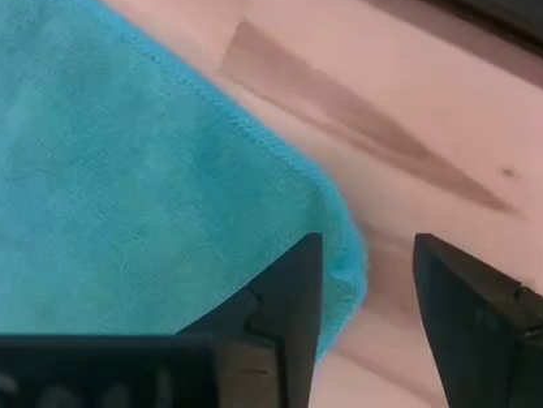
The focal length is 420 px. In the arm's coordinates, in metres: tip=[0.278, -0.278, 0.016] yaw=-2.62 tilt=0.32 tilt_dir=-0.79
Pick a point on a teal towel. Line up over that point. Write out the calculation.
Teal towel: at (111, 197)
Spot straight below the gripper: (368, 227)
Error right in the picture ≈ -0.086 m
Error up in the picture ≈ 0.009 m
Picture right, in the arm's axes = (cos(yaw), sin(yaw)) = (cos(-2.62), sin(-2.62)) = (-0.867, -0.498)
Picture up, in the arm's axes = (-sin(yaw), cos(yaw)) = (0.498, -0.867)
Move = error right × picture right + error up × picture up = -0.086 × (-0.867, -0.498) + 0.009 × (0.498, -0.867) = (0.079, 0.035) m
Goal = tip + move = (0.278, -0.278) + (0.079, 0.035) = (0.357, -0.243) m
Length of the move = √(0.079² + 0.035²) = 0.086 m
Lined up already (within 0.02 m)? 0.086 ≥ 0.02, so no
